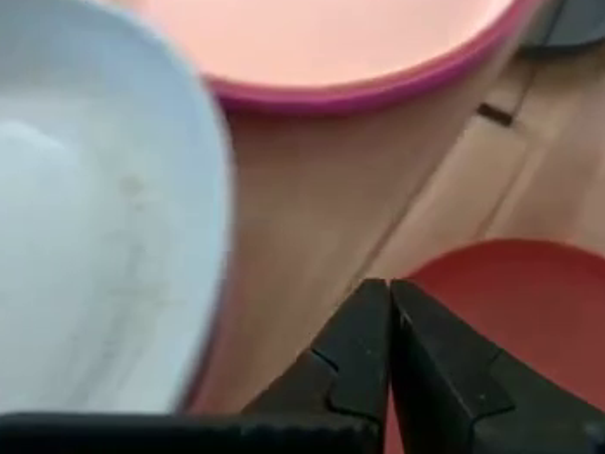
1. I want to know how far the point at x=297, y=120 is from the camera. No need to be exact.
21 cm.
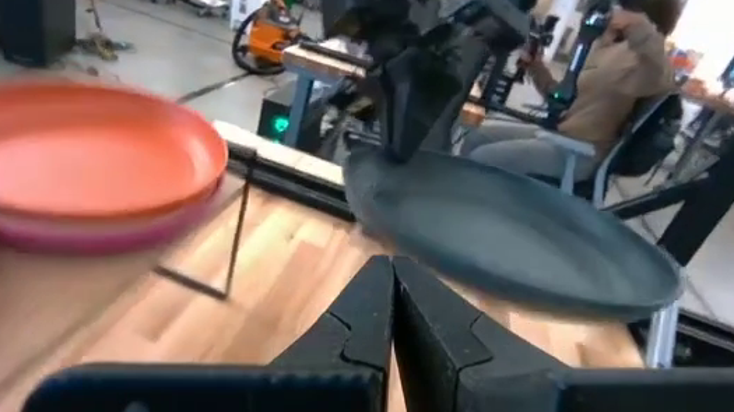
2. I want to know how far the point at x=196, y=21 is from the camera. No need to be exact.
502 cm.
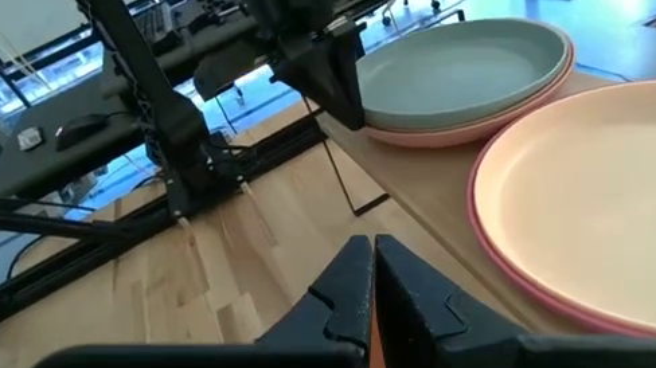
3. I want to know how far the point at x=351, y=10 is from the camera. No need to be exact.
33 cm.
